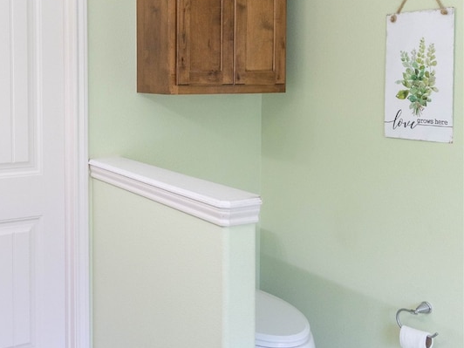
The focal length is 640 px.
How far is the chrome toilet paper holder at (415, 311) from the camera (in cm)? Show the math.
Edges: (395, 321), (431, 304)
Real size ≈ 14.1 cm
Size in the image = √((431 - 395)² + (321 - 304)²) = 40 px
Depth = focal length · real size / size in the image = 640 · 14.1 / 40 = 225.6 cm
